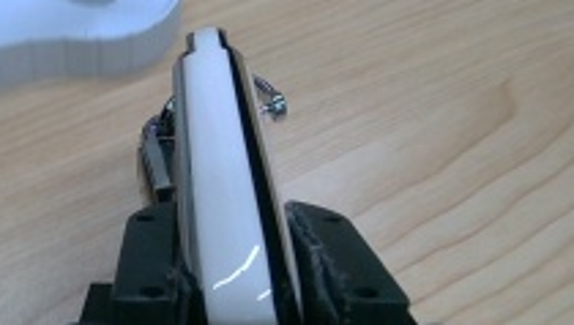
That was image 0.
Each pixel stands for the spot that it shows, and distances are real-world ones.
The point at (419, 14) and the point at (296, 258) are 6.6 in apart.
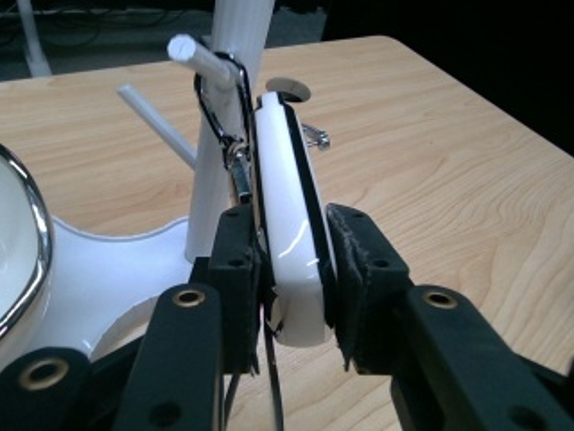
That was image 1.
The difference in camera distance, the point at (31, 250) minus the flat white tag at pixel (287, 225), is 3.4 in.
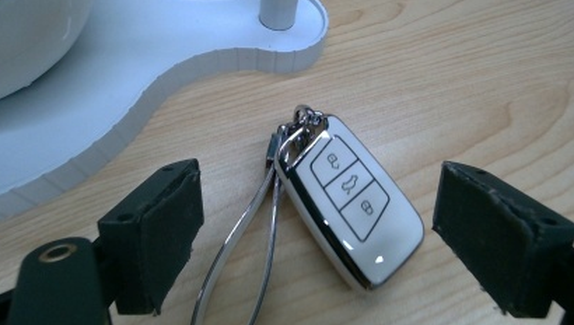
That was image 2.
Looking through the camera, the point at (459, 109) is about 6.8 in away.
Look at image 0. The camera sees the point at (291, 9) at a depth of 8.8 in.
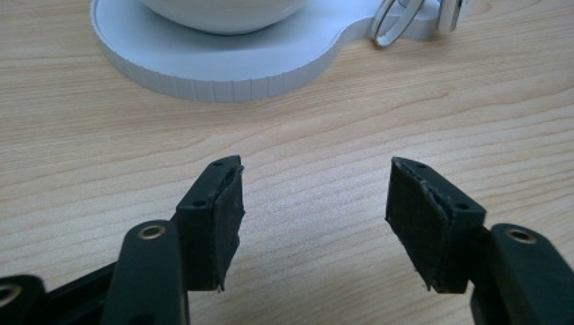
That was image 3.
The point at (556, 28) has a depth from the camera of 10.1 in.
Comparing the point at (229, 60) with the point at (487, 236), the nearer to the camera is the point at (487, 236).
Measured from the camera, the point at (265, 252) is 4.9 in away.
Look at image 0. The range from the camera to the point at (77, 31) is 6.8 in.
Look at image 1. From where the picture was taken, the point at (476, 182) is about 15.1 in away.
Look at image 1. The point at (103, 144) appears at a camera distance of 11.7 in.
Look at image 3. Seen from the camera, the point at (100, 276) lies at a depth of 2.5 in.
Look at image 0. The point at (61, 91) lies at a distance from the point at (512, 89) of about 6.0 in.
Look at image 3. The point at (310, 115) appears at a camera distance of 6.7 in.
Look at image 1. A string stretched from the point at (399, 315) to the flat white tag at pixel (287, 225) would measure 1.2 in.
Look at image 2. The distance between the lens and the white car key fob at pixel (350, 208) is 4.5 in.
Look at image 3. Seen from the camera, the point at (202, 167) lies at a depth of 5.7 in.
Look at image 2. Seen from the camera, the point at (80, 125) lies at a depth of 4.9 in.
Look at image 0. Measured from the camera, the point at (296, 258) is 3.7 in away.
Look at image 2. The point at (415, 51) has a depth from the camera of 7.5 in.
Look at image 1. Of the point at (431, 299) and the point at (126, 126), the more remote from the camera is the point at (126, 126).
